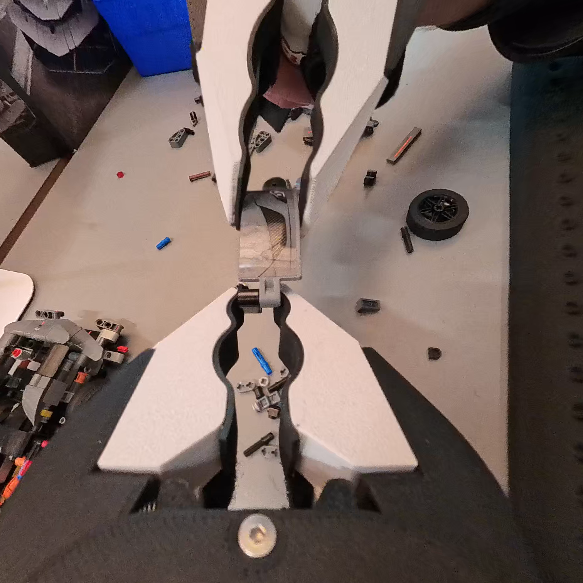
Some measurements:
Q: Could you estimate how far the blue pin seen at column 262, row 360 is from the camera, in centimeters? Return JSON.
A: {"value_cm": 23.2}
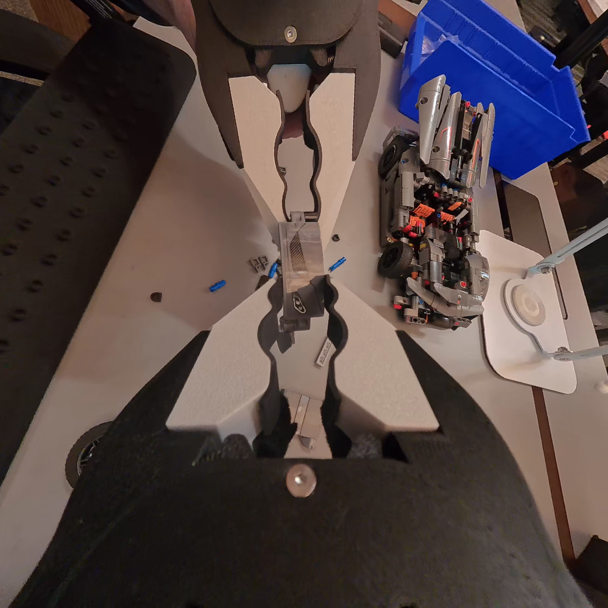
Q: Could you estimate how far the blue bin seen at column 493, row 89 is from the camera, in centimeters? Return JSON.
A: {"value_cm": 36.4}
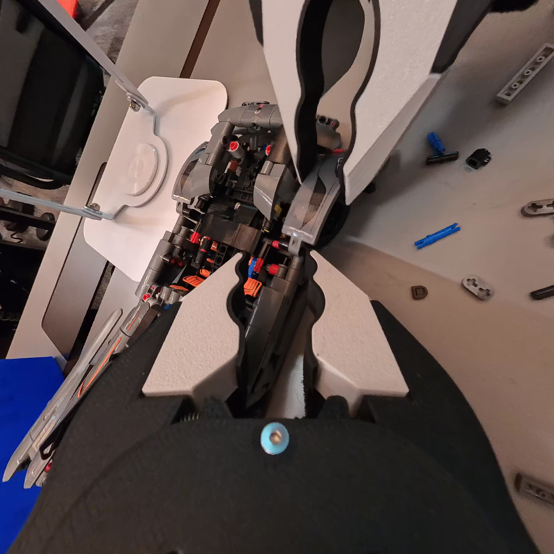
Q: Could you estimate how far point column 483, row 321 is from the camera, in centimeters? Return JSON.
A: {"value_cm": 12.9}
